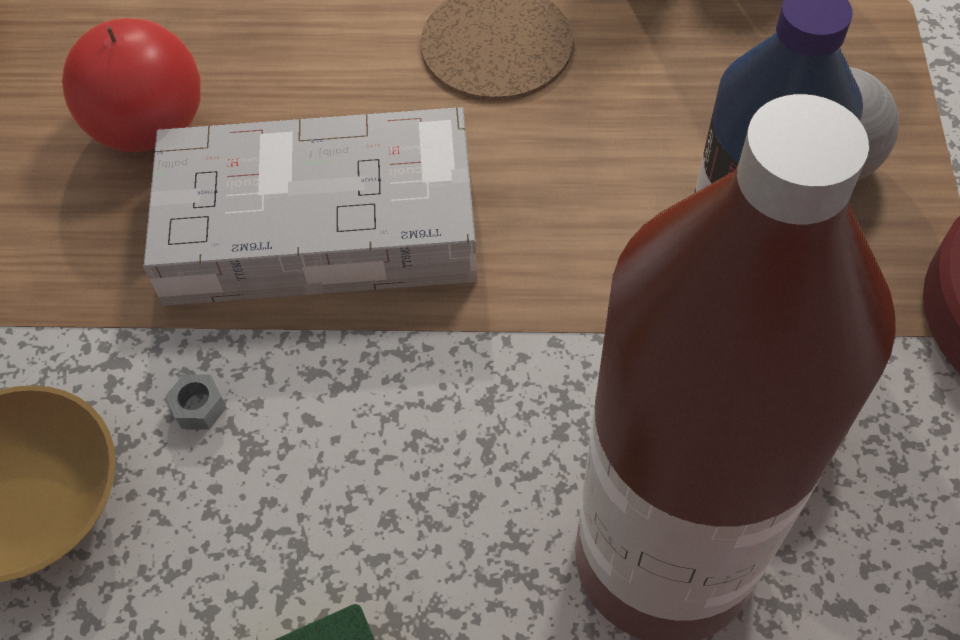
Question: ok so the bottle at column 730, row 375 and the box at column 310, row 207, which one is further away from the camera in this shot
Answer: box

Question: How much is the width of the nut at column 192, row 389, in centimeters?
Answer: 2.6

Question: Estimate the box at column 310, row 207's real width, not how big it looks in the image. I need it in centimeters.
Answer: 10.4

Question: How far is the coaster at column 496, row 47 to the bottle at column 730, row 375, in centimeters?
Answer: 44.9

Question: What's the camera's distance to the coaster at column 496, row 47, in centimeters?
Answer: 72.0

Question: Roughly how far is the box at column 310, row 207 from the nut at column 192, row 389 in the actual scene, in centimeters?
Answer: 11.7

